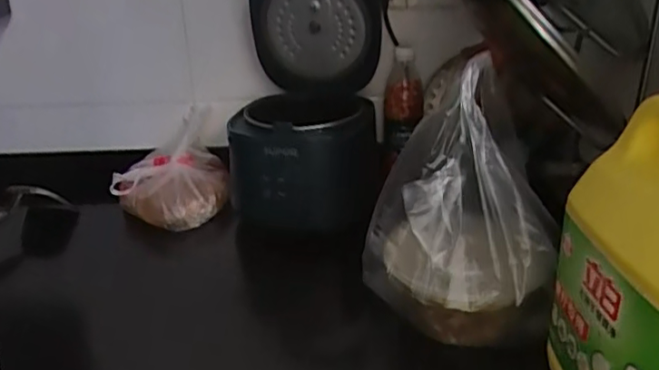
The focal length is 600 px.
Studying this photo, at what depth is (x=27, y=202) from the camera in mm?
883

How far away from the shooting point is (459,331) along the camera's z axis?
609 millimetres

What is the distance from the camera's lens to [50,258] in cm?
90.5

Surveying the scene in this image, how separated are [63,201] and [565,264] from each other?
70.8 centimetres

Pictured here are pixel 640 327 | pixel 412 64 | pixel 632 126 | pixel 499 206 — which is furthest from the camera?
pixel 412 64

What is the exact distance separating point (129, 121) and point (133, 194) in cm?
11.9

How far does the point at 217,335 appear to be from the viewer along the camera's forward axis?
90.0 cm

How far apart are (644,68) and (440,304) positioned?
346mm

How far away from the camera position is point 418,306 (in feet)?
2.014

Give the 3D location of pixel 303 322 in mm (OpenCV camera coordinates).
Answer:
(-38, 202, 881)

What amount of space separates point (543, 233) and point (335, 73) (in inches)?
16.16

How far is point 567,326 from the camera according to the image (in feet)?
1.670

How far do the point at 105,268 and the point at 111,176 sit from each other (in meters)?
0.144

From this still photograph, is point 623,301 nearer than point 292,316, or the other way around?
point 623,301

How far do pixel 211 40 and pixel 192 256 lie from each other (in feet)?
1.258

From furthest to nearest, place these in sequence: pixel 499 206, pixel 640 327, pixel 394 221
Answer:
1. pixel 394 221
2. pixel 499 206
3. pixel 640 327

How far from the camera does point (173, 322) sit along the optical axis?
0.906m

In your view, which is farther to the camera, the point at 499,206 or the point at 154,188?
the point at 154,188

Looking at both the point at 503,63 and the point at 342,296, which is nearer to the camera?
the point at 503,63

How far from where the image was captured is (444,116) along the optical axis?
0.581 metres

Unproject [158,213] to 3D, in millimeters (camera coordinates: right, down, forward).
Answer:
(-240, 40, 840)

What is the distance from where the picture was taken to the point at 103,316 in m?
0.910

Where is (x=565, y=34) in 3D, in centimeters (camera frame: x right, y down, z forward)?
(30.7, -19.5, 77.7)
